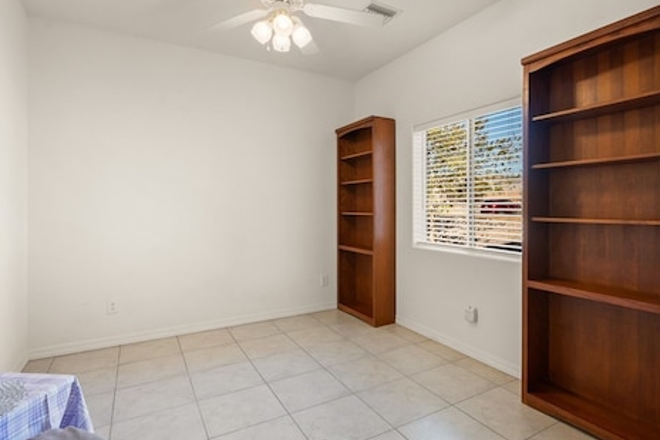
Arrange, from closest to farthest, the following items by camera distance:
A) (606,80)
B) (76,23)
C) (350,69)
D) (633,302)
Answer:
1. (633,302)
2. (606,80)
3. (76,23)
4. (350,69)

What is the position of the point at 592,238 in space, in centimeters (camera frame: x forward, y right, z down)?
(212, 164, 11)

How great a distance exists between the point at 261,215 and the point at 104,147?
1.58m

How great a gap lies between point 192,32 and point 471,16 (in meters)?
2.51

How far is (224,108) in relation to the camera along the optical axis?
13.0ft

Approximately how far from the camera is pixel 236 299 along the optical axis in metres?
4.09

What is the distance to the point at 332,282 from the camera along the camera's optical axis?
4.61 metres

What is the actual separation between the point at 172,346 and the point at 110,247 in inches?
43.0

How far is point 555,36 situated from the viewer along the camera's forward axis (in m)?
2.33

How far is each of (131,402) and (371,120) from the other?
3.15 meters

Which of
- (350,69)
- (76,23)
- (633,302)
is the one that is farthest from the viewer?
(350,69)

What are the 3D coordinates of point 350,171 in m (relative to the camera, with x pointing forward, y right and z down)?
(4.52, 0.28, -0.61)

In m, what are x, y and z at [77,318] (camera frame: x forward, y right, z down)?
(3.45, -2.22, 0.87)

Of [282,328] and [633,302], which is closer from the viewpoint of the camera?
[633,302]

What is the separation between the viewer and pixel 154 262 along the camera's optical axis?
3.73m

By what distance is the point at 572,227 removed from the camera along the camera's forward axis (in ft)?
7.30

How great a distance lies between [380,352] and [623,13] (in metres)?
2.95

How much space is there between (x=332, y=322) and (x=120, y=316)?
80.8 inches

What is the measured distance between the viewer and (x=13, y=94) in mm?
2910

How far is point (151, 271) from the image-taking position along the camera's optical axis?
12.2 feet

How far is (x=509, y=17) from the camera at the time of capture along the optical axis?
104 inches

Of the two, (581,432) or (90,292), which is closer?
(581,432)

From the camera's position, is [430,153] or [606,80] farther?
[430,153]
